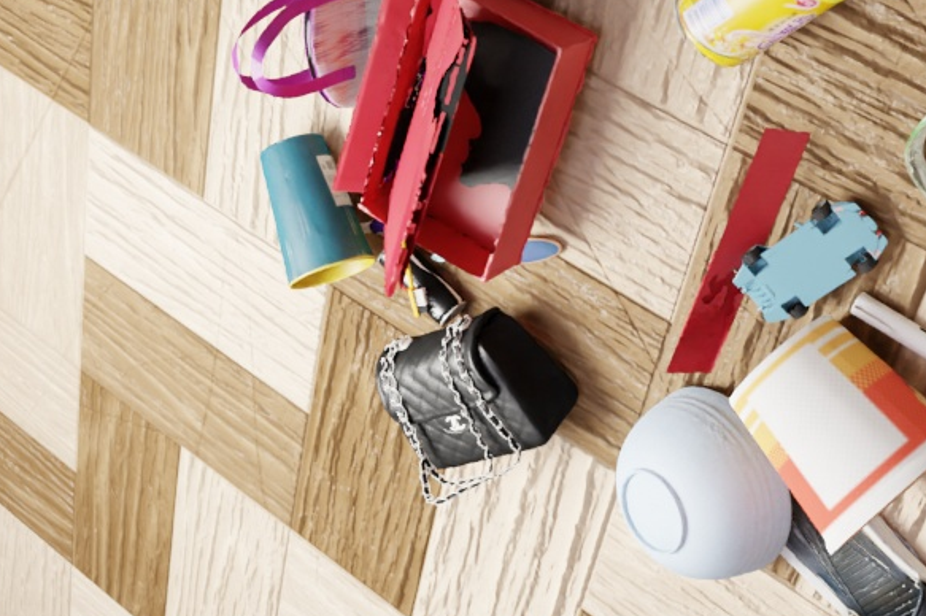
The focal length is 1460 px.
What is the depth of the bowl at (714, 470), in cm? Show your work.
Endpoints: (651, 407), (758, 570)
Actual span ≈ 14.9 cm
Span in pixels = √((758 - 651)² + (570 - 407)²) = 195 px
Distance from the camera = focal length · actual span / span in pixels = 1460 · 14.9 / 195 = 111.6 cm
